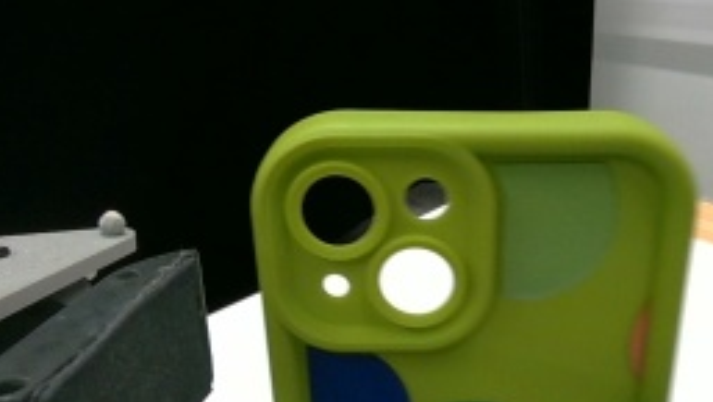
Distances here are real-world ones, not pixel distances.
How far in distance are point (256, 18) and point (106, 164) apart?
0.396 metres

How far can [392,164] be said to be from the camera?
0.098 metres

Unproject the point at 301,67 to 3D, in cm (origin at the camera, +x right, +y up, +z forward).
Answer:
(-11.1, 28.0, 131.7)

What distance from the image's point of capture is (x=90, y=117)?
3.613 feet

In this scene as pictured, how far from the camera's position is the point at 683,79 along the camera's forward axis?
1.451 metres

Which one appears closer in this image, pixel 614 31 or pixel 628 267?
pixel 628 267

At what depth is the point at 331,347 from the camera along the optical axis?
10.8 cm

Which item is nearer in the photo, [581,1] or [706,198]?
[581,1]

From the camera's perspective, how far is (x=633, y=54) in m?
1.554

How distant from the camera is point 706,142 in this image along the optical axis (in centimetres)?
145.8

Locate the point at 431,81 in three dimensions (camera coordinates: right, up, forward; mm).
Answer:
(193, 299, 1524)

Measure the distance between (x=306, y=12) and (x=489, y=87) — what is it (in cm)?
55.4

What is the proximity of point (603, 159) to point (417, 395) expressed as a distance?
55 millimetres

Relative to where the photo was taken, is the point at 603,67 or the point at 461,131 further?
the point at 603,67

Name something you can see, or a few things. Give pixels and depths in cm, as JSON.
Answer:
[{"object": "phone case", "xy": [473, 345], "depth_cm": 10.8}]

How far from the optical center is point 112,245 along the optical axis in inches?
5.69

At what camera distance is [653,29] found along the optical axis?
147.9 centimetres

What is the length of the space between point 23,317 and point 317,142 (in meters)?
0.081
